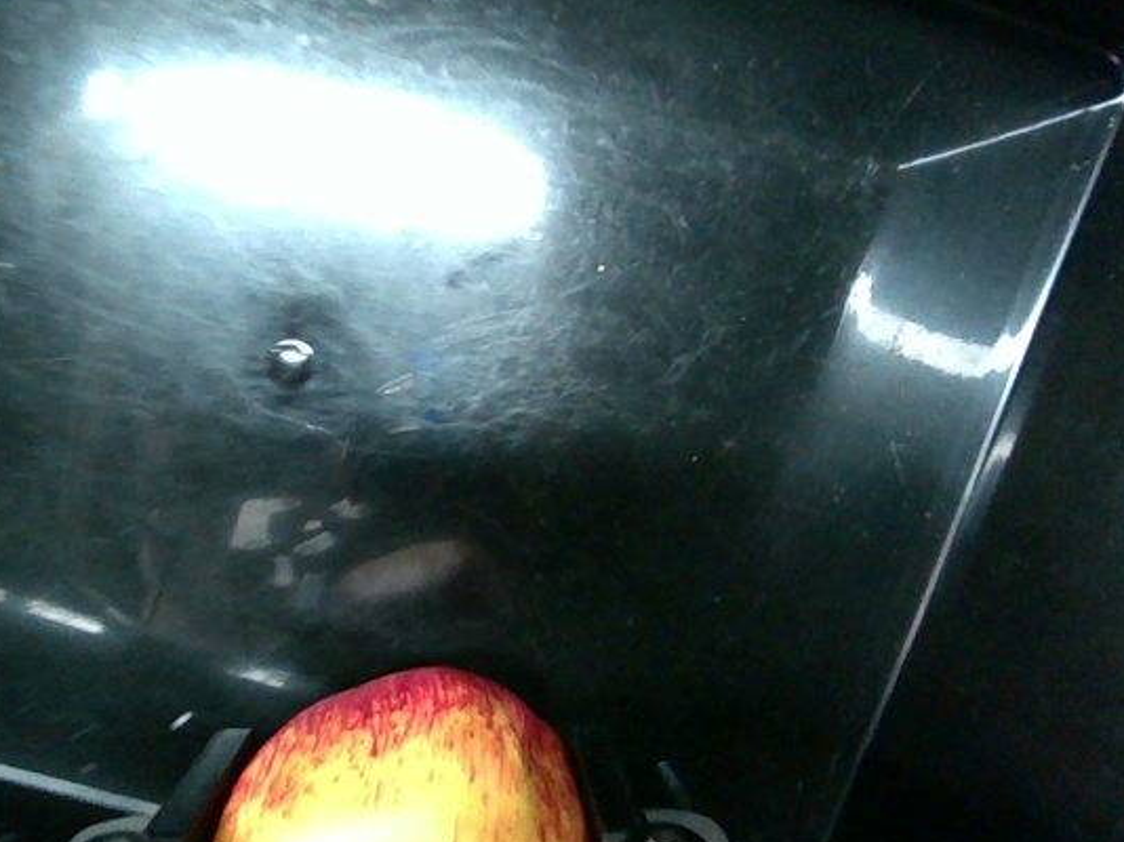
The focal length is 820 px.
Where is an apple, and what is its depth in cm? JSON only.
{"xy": [409, 815], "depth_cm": 11.4}
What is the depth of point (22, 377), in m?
0.167
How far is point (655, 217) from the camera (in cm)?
16.3
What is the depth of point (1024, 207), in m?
0.163
